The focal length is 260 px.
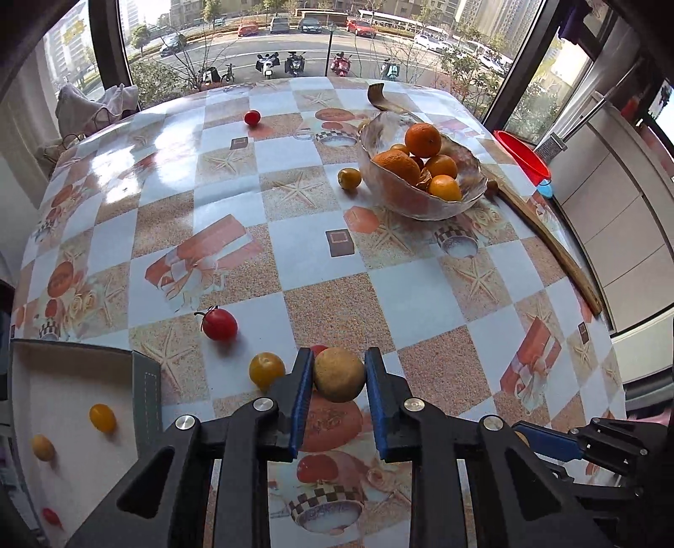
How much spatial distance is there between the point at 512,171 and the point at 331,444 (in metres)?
0.414

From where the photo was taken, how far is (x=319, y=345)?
161mm

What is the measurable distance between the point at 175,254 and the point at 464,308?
0.797 ft

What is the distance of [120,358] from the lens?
0.405 ft

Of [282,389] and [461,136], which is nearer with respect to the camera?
[282,389]

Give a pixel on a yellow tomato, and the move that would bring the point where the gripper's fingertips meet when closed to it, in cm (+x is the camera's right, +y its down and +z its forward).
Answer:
(266, 369), offset (-4.2, 1.3, 1.3)

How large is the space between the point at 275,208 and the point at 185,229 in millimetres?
83

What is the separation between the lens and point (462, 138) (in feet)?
1.035

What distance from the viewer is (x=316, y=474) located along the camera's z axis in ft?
0.441

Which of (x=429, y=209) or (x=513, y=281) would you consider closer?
(x=429, y=209)

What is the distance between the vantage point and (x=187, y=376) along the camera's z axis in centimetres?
14.8

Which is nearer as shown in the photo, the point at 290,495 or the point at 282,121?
the point at 290,495

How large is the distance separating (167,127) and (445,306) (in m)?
0.406

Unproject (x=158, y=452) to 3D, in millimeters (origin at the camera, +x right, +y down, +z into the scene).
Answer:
(-51, 46, 48)

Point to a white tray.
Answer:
(63, 405)

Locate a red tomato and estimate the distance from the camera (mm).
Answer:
(252, 117), 254 mm

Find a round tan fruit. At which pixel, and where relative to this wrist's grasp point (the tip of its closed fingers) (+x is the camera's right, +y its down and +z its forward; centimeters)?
(338, 374), offset (0.0, 0.2, -2.4)

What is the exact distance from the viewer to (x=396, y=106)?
0.313m

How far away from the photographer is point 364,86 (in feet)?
1.097

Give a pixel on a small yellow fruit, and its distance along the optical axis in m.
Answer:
(349,178), 0.219 m

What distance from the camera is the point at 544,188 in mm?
1052

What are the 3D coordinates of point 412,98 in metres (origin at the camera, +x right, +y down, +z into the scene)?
(0.125, -0.326, 0.346)
